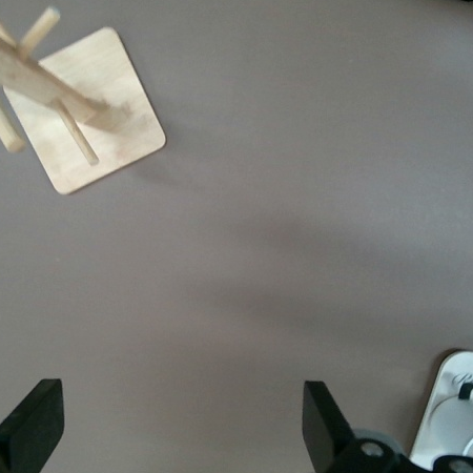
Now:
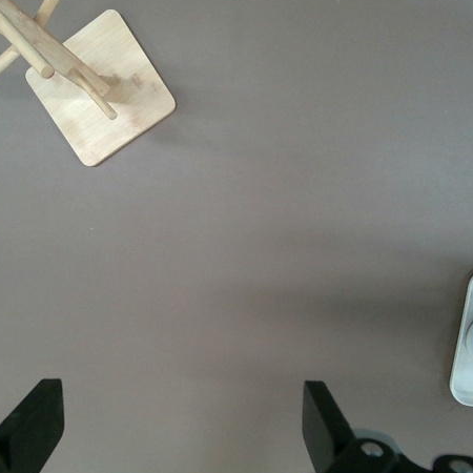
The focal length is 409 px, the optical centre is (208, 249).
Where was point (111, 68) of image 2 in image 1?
[101, 92]
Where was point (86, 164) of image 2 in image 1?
[59, 191]
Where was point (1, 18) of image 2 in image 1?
out of view
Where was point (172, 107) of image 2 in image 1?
[162, 144]
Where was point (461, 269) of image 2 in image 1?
[436, 350]
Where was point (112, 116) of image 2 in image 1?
[93, 161]
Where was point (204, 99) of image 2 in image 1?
[197, 140]
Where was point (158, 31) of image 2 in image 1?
[157, 59]
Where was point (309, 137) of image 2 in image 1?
[302, 195]
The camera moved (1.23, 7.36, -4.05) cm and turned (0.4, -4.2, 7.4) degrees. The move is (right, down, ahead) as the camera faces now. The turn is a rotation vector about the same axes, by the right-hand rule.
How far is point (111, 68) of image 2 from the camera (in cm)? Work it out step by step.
In image 1: (101, 92)
Lens distortion: small
Corrected for the turn = (101, 92) rotated by (-0.4, 4.2, -7.4) degrees = (114, 111)
Parallax in y = 111 - 68 = 43 px
Pixels from centre = 111 - 249 = -138 px
Depth = (focal length * move down - pixels from centre * move ahead) / parallax = (409 * 7.36 - (-138) * (-4.05)) / 43 = (3010.24 - 558.9) / 43 = 2451.34 / 43 = 57.0 cm
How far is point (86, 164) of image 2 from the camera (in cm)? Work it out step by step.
In image 1: (59, 191)
Lens distortion: small
Corrected for the turn = (59, 191) rotated by (-0.4, 4.2, -7.4) degrees = (86, 213)
Parallax in y = 213 - 164 = 49 px
Pixels from centre = 213 - 249 = -36 px
Depth = (focal length * move down - pixels from centre * move ahead) / parallax = (409 * 7.36 - (-36) * (-4.05)) / 49 = (3010.24 - 145.8) / 49 = 2864.44 / 49 = 58.5 cm
